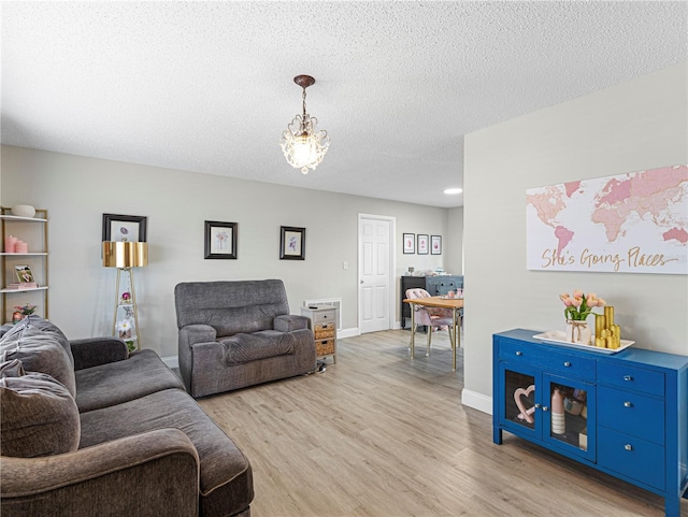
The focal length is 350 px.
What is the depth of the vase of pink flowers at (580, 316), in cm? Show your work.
Endpoints: (582, 291), (582, 344)
Actual size ≈ 33.1 cm
Apparent size = 344 − 291 = 53 px
Depth = focal length × actual size / apparent size = 350 × 33.1 / 53 = 218.6 cm
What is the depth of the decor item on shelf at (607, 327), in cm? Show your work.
Endpoints: (607, 305), (607, 349)
Actual size ≈ 25.6 cm
Apparent size = 349 − 305 = 44 px
Depth = focal length × actual size / apparent size = 350 × 25.6 / 44 = 203.6 cm
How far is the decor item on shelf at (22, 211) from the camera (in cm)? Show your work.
Endpoints: (11, 210), (36, 211)
Actual size ≈ 22.8 cm
Apparent size = √((36 − 11)² + (211 − 210)²) = 25 px
Depth = focal length × actual size / apparent size = 350 × 22.8 / 25 = 319.2 cm
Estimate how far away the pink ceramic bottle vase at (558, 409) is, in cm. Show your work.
Endpoints: (557, 388), (557, 435)
Actual size ≈ 28.7 cm
Apparent size = 435 − 388 = 47 px
Depth = focal length × actual size / apparent size = 350 × 28.7 / 47 = 213.7 cm
